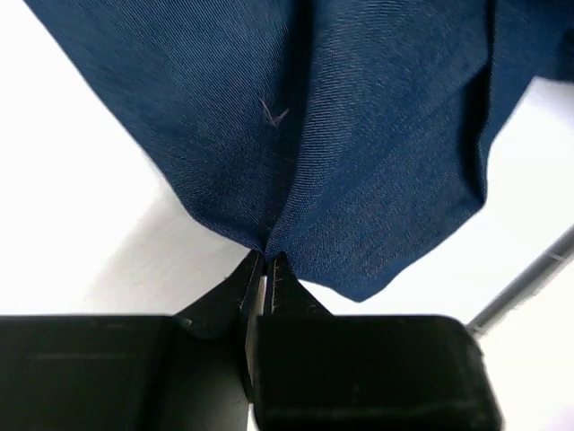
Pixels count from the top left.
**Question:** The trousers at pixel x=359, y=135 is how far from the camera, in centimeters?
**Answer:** 16.1 cm

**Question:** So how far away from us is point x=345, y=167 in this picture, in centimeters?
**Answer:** 16.8 cm

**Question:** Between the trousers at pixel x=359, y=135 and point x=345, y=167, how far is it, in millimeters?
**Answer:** 16 mm

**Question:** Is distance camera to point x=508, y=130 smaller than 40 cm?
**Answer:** Yes

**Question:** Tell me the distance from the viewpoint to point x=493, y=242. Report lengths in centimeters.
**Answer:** 25.5 cm

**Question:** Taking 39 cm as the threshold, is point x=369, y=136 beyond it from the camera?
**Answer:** No

